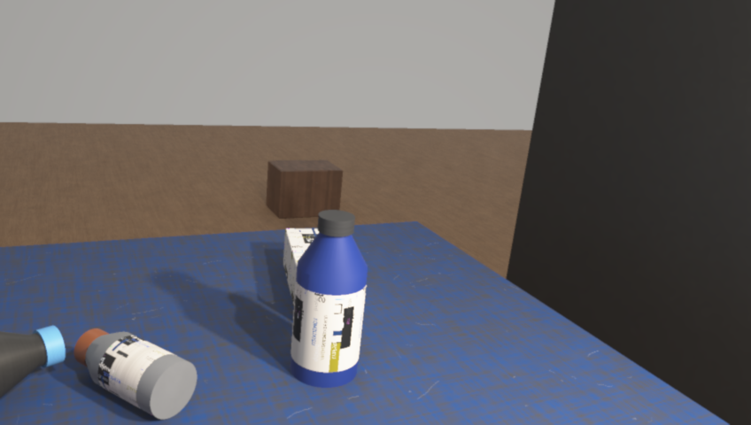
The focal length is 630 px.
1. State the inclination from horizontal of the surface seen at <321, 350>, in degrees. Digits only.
90
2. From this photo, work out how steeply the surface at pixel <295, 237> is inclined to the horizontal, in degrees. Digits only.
0
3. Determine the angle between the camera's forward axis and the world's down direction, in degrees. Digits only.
73
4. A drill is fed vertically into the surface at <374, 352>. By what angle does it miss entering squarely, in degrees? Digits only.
0
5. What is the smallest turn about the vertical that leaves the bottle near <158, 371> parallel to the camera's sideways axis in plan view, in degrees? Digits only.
31
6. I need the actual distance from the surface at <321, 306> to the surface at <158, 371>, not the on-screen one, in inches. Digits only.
5
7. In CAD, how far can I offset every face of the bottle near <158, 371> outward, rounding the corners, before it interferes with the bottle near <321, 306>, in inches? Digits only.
3
